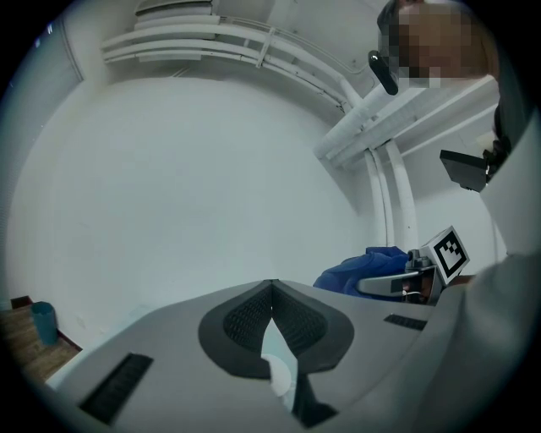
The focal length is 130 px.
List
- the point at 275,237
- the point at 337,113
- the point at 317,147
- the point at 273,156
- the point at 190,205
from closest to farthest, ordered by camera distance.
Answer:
the point at 190,205 < the point at 275,237 < the point at 273,156 < the point at 317,147 < the point at 337,113

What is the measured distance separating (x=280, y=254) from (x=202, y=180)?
624mm

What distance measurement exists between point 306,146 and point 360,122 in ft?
1.574

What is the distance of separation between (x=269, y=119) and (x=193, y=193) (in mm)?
872

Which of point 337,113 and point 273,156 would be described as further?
point 337,113

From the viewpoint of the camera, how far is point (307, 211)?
86.5 centimetres

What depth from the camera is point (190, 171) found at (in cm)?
64.7

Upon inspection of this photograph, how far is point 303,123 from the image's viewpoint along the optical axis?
1.094 metres

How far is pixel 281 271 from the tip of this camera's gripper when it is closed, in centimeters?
66.6

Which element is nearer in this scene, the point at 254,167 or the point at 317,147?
the point at 254,167

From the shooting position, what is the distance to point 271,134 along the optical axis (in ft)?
2.967

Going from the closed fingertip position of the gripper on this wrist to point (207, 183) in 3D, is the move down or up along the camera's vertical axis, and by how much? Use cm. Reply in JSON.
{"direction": "up", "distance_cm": 24.8}

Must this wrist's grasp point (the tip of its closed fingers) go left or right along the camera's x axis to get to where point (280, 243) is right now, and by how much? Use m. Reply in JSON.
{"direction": "right", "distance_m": 0.050}

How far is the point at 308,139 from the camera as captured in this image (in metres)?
1.044

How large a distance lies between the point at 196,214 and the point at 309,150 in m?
1.007

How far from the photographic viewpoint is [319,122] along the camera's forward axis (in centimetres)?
120.7

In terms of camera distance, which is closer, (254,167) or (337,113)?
(254,167)

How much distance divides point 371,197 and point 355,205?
175 millimetres

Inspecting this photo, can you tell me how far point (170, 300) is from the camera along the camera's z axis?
1.575ft

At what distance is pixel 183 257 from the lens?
556mm

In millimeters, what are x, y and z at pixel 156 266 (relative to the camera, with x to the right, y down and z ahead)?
(-574, 251, 495)

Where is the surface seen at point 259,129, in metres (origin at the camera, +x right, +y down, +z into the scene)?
(-0.082, -0.681, 0.877)

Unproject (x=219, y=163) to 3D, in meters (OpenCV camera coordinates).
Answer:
(-0.311, -0.327, 0.714)

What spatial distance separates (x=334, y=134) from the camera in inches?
31.71

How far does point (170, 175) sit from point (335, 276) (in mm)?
866

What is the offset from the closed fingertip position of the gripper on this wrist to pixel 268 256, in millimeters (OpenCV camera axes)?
(-20, 172, 598)

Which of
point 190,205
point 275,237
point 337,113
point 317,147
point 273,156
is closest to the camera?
point 190,205
